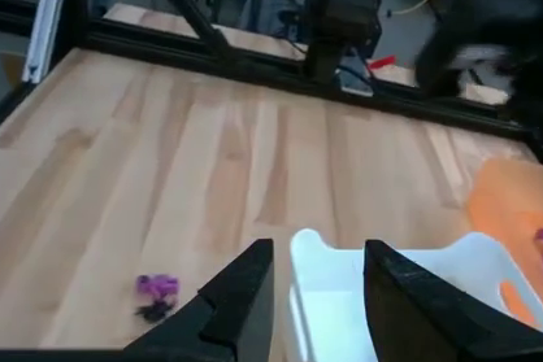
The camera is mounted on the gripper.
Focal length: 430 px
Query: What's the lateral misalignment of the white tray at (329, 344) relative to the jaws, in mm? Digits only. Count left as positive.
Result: -23
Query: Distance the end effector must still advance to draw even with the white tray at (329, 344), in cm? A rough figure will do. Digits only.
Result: 18
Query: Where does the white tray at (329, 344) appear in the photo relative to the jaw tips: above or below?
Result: below
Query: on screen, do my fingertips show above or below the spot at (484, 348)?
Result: above
